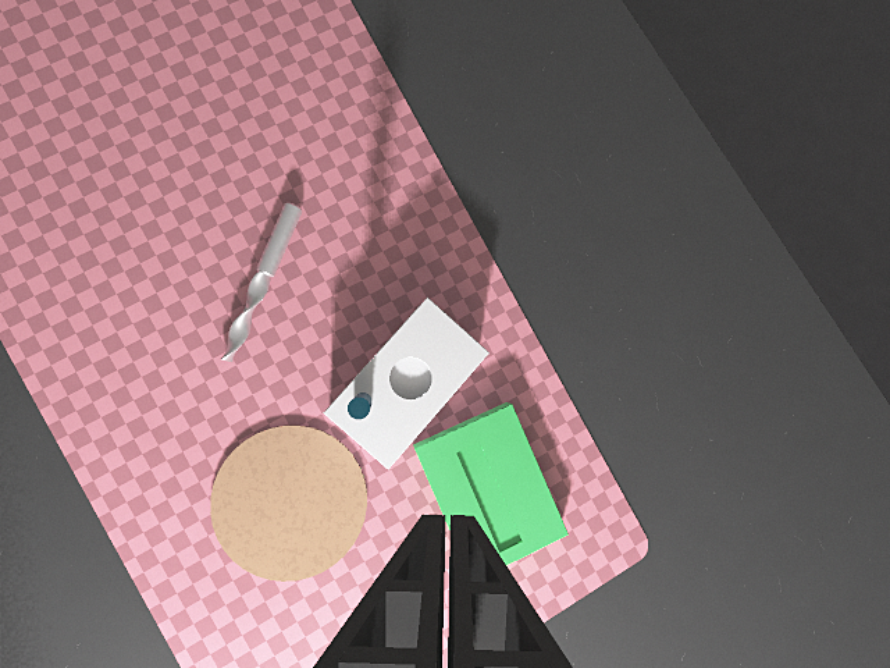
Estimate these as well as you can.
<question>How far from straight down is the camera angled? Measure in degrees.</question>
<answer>7 deg</answer>
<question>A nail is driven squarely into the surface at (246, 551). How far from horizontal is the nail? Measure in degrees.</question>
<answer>90 deg</answer>
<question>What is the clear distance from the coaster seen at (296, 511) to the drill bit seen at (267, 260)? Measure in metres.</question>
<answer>0.051 metres</answer>
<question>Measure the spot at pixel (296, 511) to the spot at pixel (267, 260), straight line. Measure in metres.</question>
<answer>0.170 metres</answer>
